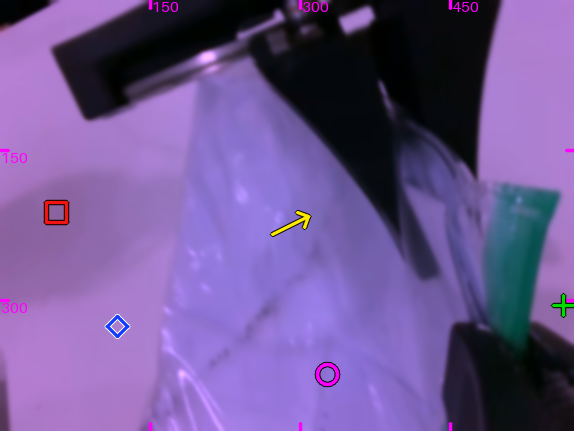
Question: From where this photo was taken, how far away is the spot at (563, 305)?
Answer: Roughly 0.280 m.

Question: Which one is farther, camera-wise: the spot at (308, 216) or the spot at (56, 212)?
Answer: The spot at (56, 212), it's more distant.

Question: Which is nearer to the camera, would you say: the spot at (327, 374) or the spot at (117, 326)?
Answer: The spot at (327, 374), I think.

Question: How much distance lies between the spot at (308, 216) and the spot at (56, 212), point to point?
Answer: ~0.214 m

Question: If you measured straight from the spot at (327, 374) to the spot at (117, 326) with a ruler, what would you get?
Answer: About 0.149 m.

